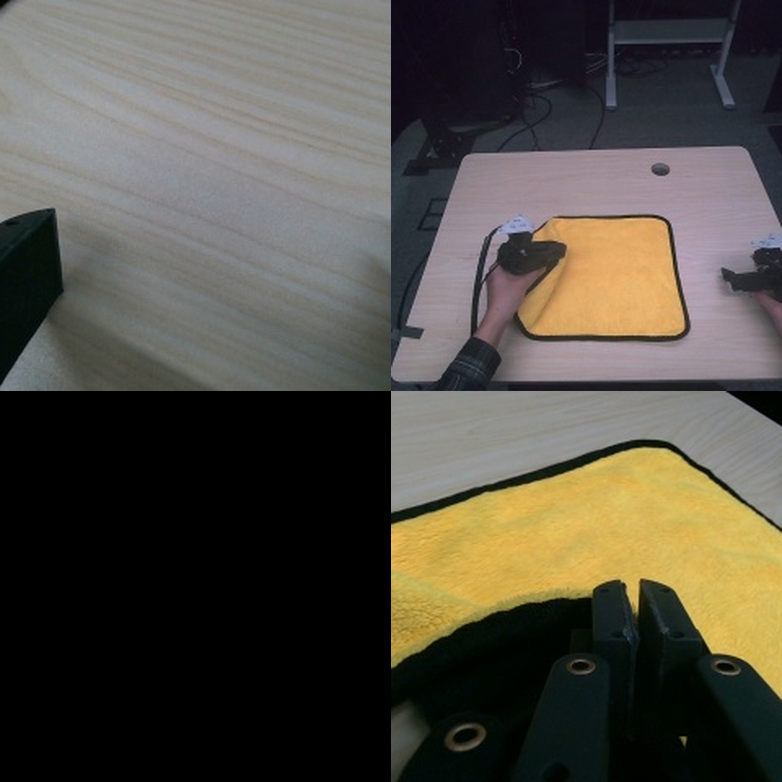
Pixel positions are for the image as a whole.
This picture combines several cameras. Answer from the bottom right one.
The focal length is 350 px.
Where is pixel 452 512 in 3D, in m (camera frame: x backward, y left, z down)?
(-0.205, 0.077, -0.043)

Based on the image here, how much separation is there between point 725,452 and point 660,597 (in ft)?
1.108

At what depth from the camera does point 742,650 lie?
19.3cm

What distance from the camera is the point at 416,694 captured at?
0.397 feet

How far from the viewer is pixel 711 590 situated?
218mm

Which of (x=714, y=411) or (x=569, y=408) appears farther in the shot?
(x=714, y=411)

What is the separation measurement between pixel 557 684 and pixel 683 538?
203 millimetres

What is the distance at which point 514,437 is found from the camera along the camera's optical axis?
0.901 feet

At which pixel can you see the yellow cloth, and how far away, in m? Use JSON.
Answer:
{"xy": [581, 528], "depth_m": 0.223}

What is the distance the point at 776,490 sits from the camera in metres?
0.343

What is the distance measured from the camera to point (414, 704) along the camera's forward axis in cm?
11.9

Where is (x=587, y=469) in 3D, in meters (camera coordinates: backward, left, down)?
(-0.271, -0.001, -0.089)

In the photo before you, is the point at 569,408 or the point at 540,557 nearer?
the point at 540,557

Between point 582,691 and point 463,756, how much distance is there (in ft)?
0.070

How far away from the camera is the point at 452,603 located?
16.4 centimetres

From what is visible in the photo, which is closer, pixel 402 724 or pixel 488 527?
pixel 402 724

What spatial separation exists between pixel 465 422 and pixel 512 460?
53 millimetres

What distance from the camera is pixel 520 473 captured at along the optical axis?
24.6cm
